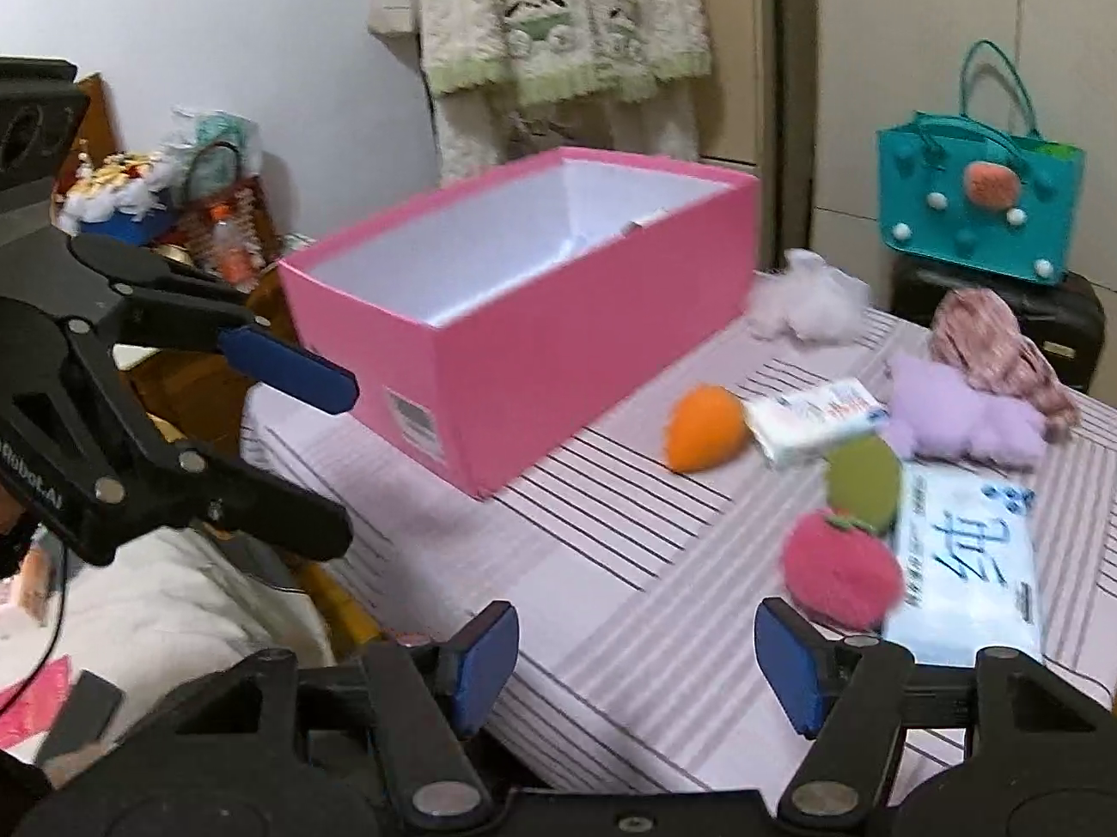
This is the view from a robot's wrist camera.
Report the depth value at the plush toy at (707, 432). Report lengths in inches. It's roughly 13.0 in from the lens.
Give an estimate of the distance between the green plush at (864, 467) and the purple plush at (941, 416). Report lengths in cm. Roughly 7.2 cm.
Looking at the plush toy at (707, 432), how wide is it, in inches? 1.7 in or so.
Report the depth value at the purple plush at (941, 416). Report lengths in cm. Roughly 32.7 cm.
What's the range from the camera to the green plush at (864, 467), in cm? 29.7 cm.
